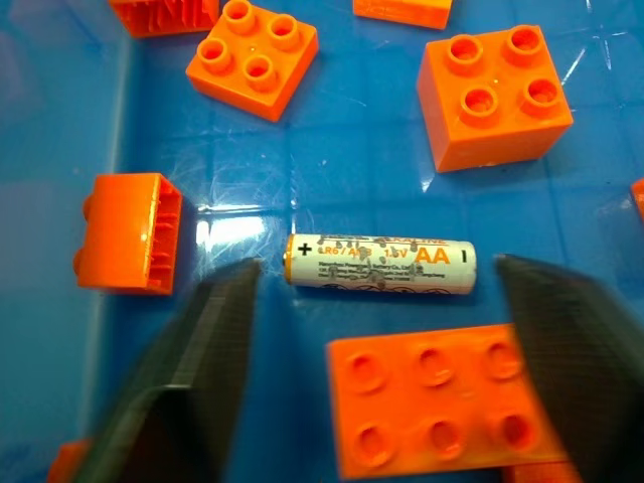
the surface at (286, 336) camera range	11.3 centimetres
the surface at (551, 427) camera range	7.4 centimetres
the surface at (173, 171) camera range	13.0 centimetres
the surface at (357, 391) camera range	8.7 centimetres
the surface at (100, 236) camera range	10.4 centimetres
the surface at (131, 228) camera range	10.4 centimetres
